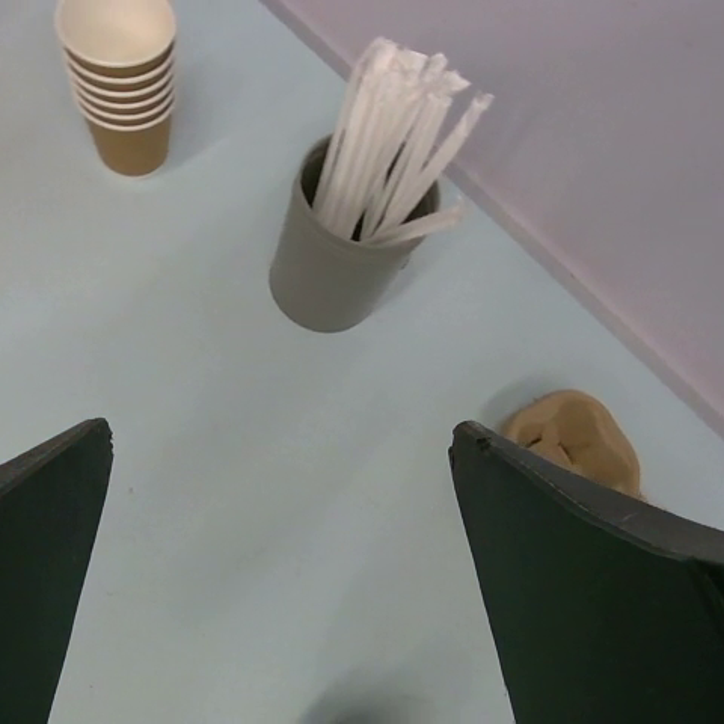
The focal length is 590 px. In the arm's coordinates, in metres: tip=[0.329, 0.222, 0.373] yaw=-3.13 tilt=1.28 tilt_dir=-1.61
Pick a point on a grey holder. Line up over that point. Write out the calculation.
Grey holder: at (329, 279)
Where the gripper would land: (218, 551)
Error right in the picture ~ 0.075 m
Error up in the picture ~ 0.194 m
Picture right, in the arm's axes = (cos(yaw), sin(yaw)) = (cos(-3.13), sin(-3.13)) = (-1.000, -0.012)
Picture up, in the arm's axes = (-sin(yaw), cos(yaw)) = (0.012, -1.000)
Move = error right * picture right + error up * picture up = 0.075 * (-1.000, -0.012) + 0.194 * (0.012, -1.000) = (-0.073, -0.195) m
New position = tip + move = (0.329, 0.222) + (-0.073, -0.195) = (0.256, 0.027) m
Distance to move = sqrt((-0.073)**2 + (-0.195)**2) = 0.208 m
Lined up to begin with (within 0.02 m)? 0.208 >= 0.02, so no
